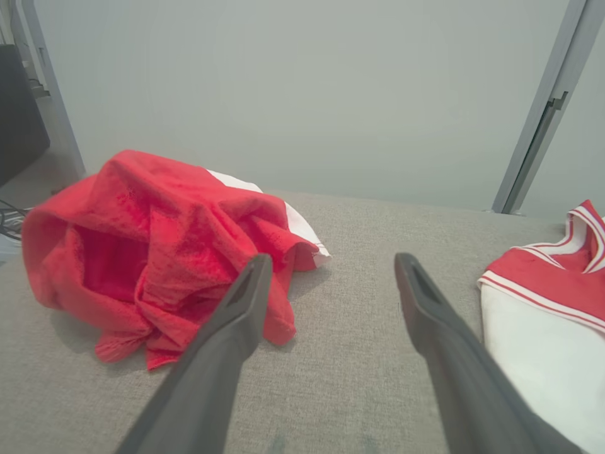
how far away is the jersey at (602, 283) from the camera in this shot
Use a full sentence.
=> From the lens, the jersey at (602, 283) is about 22.1 cm away.
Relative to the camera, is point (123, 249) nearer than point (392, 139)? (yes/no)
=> yes
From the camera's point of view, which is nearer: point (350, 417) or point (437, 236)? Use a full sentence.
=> Weighing point (350, 417) against point (437, 236) for camera distance, the nearer is point (350, 417).
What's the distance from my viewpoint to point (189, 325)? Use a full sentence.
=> Looking through the camera, point (189, 325) is about 17.7 cm away.
